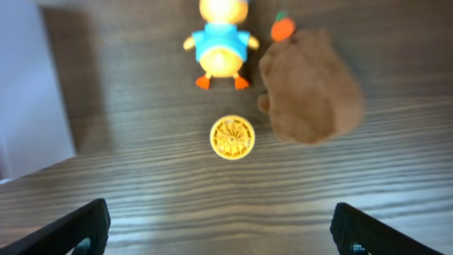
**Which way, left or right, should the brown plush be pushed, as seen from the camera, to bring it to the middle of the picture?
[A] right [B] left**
B

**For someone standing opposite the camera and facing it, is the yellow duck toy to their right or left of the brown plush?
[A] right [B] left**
A

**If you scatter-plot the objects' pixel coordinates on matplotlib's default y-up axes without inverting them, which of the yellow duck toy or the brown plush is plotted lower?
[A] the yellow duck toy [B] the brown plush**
A

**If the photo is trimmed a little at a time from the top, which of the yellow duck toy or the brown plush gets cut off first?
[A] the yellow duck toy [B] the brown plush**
A

